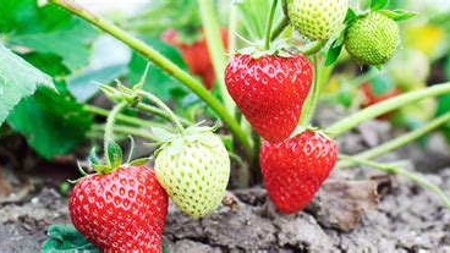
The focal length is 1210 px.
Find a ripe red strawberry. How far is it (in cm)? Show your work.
Pixel: (269, 91)
Endpoints: (245, 54), (294, 128)
Apparent span = √((294 - 245)² + (128 - 54)²) = 89 px
Physical span ≈ 3.5 cm
Distance = focal length · physical span / apparent span = 1210 · 3.5 / 89 = 47.6 cm
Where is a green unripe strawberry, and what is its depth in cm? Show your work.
Pixel: (193, 171)
Endpoints: (187, 128), (199, 216)
Apparent span = √((199 - 187)² + (216 - 128)²) = 89 px
Physical span ≈ 3.5 cm
Distance = focal length · physical span / apparent span = 1210 · 3.5 / 89 = 47.6 cm
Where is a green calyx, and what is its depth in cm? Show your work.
Pixel: (113, 159)
Endpoints: (70, 181), (148, 158)
Apparent span = √((148 - 70)² + (181 - 158)²) = 81 px
Physical span ≈ 3.2 cm
Distance = focal length · physical span / apparent span = 1210 · 3.2 / 81 = 47.8 cm
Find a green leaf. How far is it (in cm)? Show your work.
Pixel: (50, 114)
Endpoints: (40, 54), (56, 154)
Apparent span = √((56 - 40)² + (154 - 54)²) = 101 px
Physical span ≈ 4.9 cm
Distance = focal length · physical span / apparent span = 1210 · 4.9 / 101 = 58.7 cm
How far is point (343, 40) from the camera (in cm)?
47.8
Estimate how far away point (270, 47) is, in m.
0.480
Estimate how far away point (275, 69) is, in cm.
46.9
